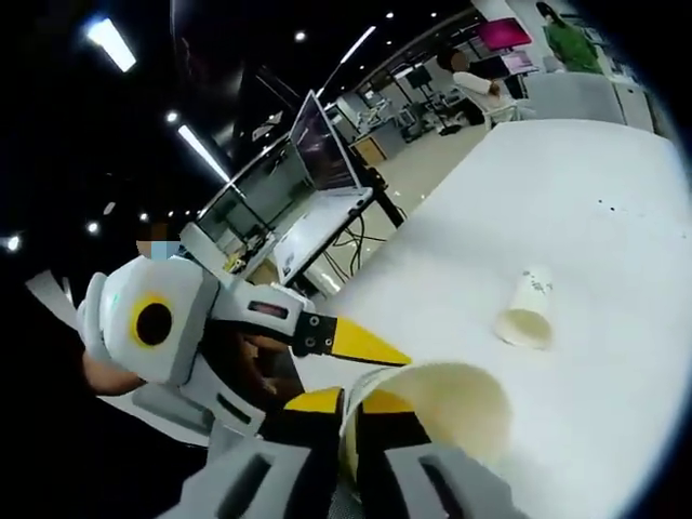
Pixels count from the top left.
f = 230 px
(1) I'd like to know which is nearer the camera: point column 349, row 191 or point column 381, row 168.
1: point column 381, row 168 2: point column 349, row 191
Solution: 2: point column 349, row 191
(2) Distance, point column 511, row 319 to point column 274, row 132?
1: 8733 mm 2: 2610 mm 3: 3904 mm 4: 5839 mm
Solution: 4: 5839 mm
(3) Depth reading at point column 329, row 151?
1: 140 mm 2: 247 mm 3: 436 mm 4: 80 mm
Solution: 3: 436 mm
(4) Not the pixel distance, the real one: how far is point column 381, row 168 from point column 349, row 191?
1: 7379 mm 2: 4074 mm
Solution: 2: 4074 mm
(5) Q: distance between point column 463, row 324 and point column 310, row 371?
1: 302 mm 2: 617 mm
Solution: 1: 302 mm
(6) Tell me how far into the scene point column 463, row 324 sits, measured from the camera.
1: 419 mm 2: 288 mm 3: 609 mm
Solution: 2: 288 mm
